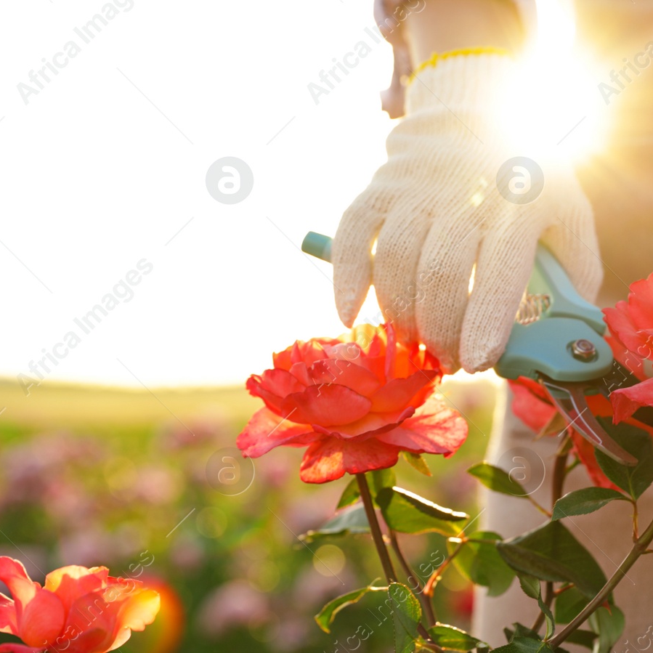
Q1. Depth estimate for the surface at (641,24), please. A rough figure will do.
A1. 68 centimeters

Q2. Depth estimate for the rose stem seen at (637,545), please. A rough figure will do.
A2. 40 centimeters

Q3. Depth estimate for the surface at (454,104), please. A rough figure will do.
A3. 59 centimeters

